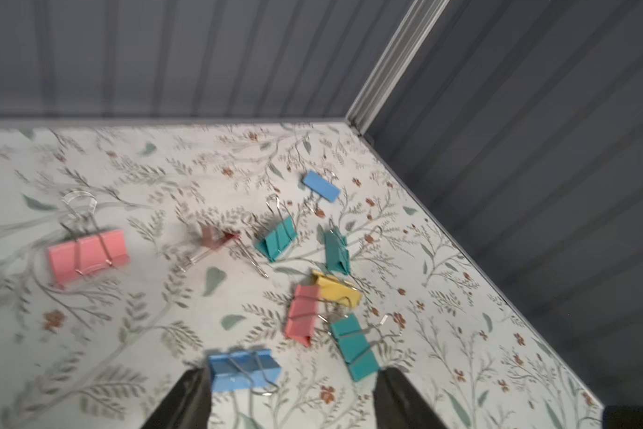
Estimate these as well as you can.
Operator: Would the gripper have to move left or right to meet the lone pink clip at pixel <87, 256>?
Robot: Should be left.
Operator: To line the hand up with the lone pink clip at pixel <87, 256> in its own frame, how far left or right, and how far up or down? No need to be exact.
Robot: Shift 15 centimetres to the left and 5 centimetres down.
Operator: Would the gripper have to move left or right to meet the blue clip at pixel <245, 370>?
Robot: Should be left.
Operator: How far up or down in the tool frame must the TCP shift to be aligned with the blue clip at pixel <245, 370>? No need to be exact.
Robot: For the arm to point straight at the blue clip at pixel <245, 370>, its up/down shift in the gripper's frame is 12 centimetres down.
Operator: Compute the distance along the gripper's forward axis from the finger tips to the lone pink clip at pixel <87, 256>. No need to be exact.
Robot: I'd say 14 centimetres.
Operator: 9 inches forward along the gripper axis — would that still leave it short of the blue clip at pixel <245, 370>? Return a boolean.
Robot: false
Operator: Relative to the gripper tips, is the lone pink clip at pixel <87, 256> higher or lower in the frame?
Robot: The lone pink clip at pixel <87, 256> is higher in the frame.
